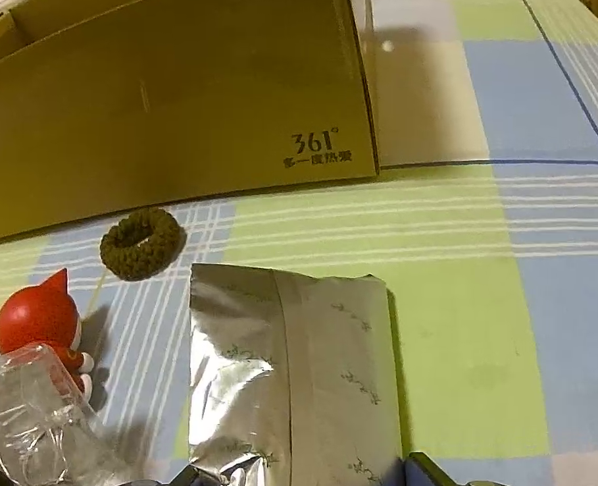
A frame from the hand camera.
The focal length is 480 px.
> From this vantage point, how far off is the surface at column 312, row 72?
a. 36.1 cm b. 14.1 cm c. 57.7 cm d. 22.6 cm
d. 22.6 cm
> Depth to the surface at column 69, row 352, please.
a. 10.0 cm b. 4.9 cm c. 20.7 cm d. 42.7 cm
c. 20.7 cm
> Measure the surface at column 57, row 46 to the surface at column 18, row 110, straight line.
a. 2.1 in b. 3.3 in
a. 2.1 in
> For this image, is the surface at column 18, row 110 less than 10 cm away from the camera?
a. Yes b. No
b. No
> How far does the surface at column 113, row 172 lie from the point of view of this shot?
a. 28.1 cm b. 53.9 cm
a. 28.1 cm
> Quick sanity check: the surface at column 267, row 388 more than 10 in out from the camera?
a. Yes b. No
b. No
